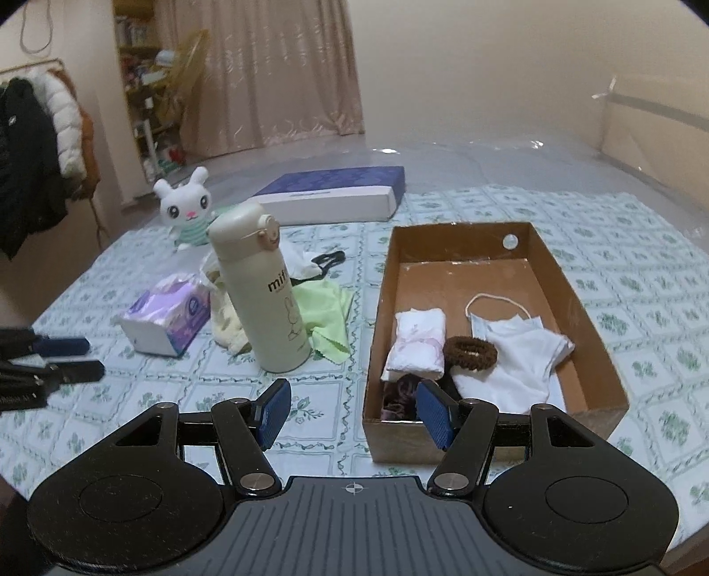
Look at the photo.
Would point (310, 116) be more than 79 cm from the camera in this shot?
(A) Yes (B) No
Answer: A
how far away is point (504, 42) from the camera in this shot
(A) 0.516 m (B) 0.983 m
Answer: B
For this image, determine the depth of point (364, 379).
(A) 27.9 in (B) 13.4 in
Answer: B
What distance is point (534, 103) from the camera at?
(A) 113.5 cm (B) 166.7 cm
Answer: A
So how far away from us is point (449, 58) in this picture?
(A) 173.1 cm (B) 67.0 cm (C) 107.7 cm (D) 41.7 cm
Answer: C
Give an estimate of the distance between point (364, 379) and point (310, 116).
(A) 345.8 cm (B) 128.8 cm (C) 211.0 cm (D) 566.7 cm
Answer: C
